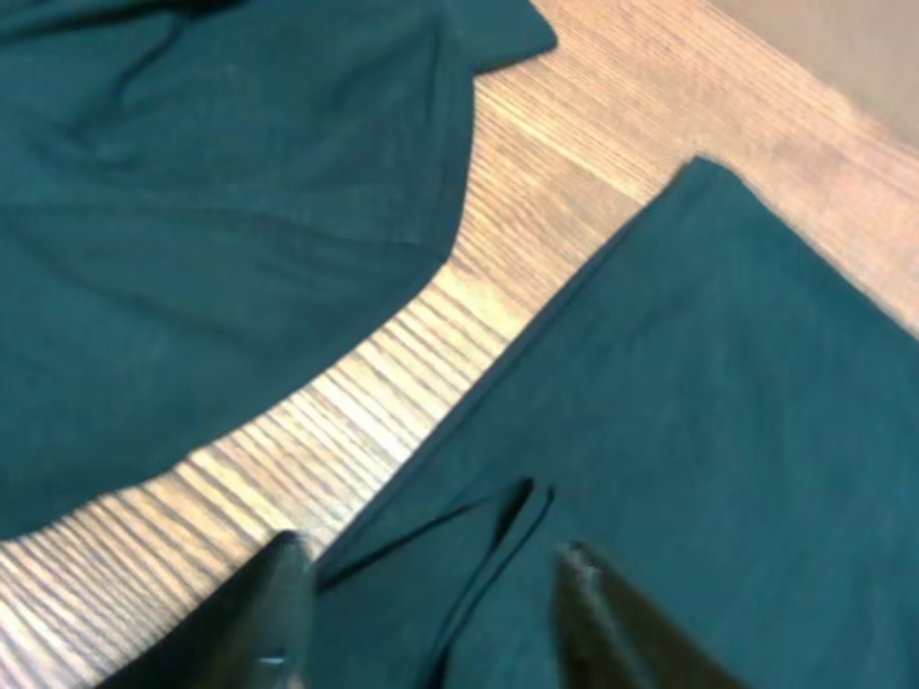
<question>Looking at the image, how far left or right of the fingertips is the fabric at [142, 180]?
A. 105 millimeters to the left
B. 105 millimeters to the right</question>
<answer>A. 105 millimeters to the left</answer>
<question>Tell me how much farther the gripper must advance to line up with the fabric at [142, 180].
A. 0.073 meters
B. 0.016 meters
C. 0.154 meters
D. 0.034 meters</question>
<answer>C. 0.154 meters</answer>
